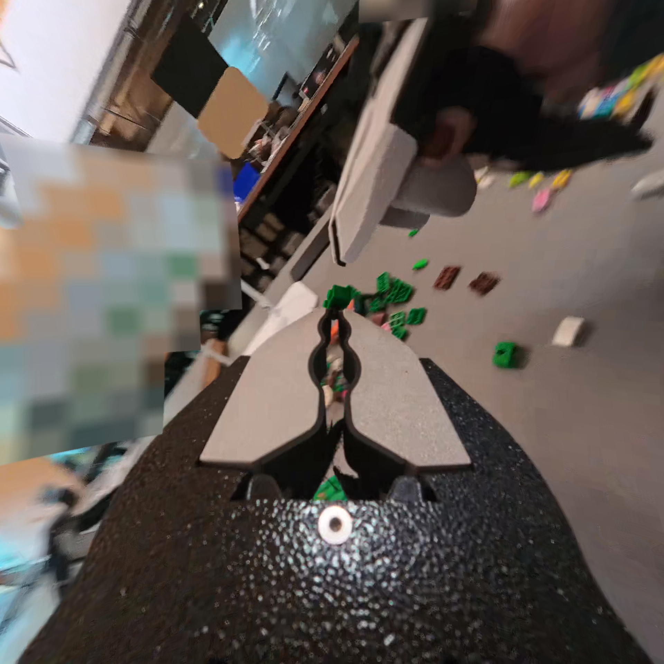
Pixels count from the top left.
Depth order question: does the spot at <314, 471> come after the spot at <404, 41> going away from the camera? Yes
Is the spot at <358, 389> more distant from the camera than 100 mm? No
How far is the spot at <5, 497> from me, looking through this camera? 680 mm
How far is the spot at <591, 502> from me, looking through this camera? 124 mm
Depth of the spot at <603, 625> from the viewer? 42 mm
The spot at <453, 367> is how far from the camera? 209 mm
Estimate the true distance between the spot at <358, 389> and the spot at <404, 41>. 137 mm
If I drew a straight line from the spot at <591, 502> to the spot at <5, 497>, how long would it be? 1119 mm
